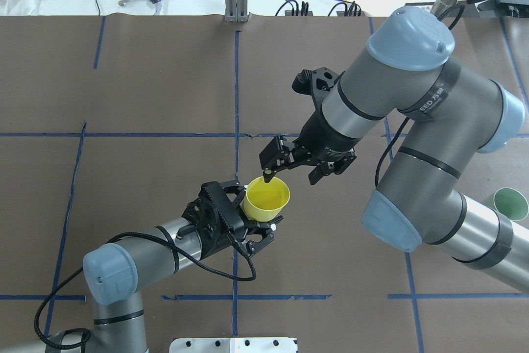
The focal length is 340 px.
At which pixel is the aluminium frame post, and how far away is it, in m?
(235, 11), 0.990 m
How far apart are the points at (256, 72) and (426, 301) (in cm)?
71.1
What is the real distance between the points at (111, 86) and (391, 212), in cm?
81.8
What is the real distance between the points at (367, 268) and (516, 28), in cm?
88.3
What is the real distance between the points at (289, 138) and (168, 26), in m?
0.507
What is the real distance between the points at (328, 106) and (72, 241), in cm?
66.2
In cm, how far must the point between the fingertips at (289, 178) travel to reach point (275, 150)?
11.3
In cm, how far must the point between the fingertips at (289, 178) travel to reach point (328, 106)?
19.2
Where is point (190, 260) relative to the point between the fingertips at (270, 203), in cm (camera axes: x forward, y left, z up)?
-14.1, 12.8, -7.2
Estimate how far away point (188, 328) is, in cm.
73.3
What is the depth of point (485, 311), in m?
0.751
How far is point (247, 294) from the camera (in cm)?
76.1
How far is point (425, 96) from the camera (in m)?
0.373
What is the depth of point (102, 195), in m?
0.833
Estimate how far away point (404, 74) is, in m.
0.363
